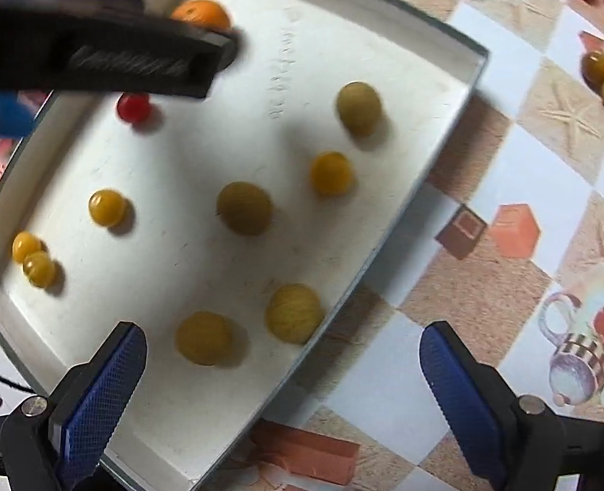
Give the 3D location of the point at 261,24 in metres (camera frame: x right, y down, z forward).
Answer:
(-0.024, -0.138, 0.209)

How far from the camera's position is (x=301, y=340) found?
174mm

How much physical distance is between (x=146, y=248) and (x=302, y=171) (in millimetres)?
96

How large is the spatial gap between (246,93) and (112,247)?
11.9 centimetres

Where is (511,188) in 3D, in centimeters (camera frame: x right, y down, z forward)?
(11.7, -3.0, 18.7)

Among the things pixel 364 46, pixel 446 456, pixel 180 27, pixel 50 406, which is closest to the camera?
pixel 50 406

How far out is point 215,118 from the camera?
0.204 metres

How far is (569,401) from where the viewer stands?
0.170 meters

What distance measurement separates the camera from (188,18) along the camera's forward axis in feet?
0.591

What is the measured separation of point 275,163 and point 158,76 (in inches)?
4.43

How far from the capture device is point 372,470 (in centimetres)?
18.1

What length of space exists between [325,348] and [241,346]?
0.141 feet

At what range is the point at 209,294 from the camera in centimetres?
19.4

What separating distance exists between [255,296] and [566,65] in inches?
9.74

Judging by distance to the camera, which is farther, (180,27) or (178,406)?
(178,406)

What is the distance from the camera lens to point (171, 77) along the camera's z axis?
91 millimetres

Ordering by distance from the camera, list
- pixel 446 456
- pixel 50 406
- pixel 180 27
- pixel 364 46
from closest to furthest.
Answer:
1. pixel 50 406
2. pixel 180 27
3. pixel 446 456
4. pixel 364 46

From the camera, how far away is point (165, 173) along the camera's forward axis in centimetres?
20.3

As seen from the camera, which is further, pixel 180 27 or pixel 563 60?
pixel 563 60

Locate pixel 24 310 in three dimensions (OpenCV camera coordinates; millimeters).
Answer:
(-190, 48, 209)

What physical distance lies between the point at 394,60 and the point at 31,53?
19.2 cm

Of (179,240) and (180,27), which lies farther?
(179,240)

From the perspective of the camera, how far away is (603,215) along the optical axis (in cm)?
17.8
